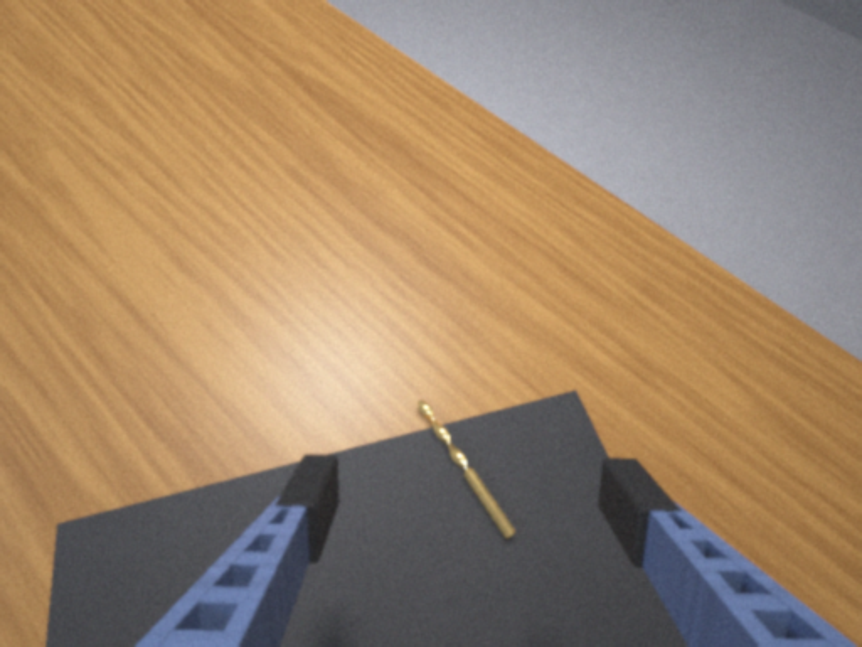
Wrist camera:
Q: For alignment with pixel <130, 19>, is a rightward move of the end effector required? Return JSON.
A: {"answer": false}
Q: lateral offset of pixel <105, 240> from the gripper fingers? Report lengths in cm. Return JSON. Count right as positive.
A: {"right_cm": -19.0}
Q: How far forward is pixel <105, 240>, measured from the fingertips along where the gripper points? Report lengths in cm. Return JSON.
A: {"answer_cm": 13.7}
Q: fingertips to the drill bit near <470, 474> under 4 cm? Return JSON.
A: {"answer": false}
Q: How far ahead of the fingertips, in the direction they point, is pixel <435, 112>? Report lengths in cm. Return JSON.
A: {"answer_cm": 27.7}
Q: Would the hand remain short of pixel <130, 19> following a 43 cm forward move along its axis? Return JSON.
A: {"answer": false}
